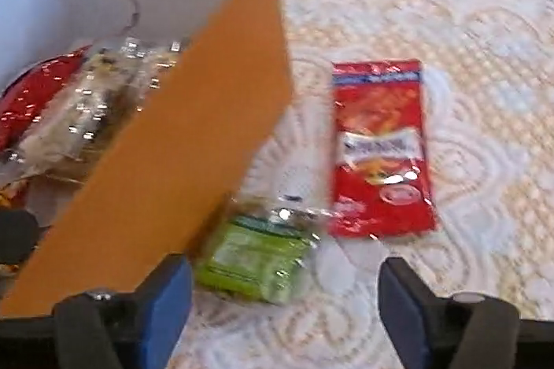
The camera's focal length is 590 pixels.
### If this photo were placed immediately to the right of another photo, would the red packet @ (381, 182) be closer to the join than to this photo's outer edge?
No

### If the camera swivels sideways, in which direction, left or right, is the red packet @ (381, 182) lost before it is ever centred?
Left

